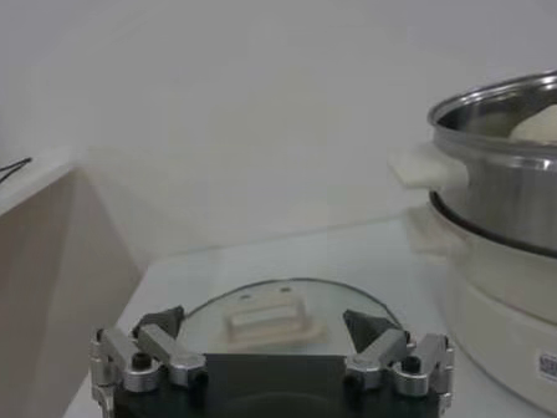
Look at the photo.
Operator: Please give distance of point <391, 310> from the cover seen at <266, 319>. (in inches) Answer in JSON.
Robot: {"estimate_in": 6.1}
Operator: Is point <192, 274> more in the foreground than the cover seen at <266, 319>? Answer in JSON.
Robot: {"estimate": false}
Operator: Range to point <216, 402> (inches)? Answer in JSON.
Robot: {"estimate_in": 5.3}
Operator: From this vantage point, how far off is point <505, 100> (inches)? Answer in JSON.
Robot: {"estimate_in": 16.6}
Operator: In this picture, how far from the camera is point <299, 278> (inches)? Answer in JSON.
Robot: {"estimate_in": 22.1}
Operator: Checking: how far is point <391, 310> from my camera right now (inches)? Answer in JSON.
Robot: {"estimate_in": 18.7}
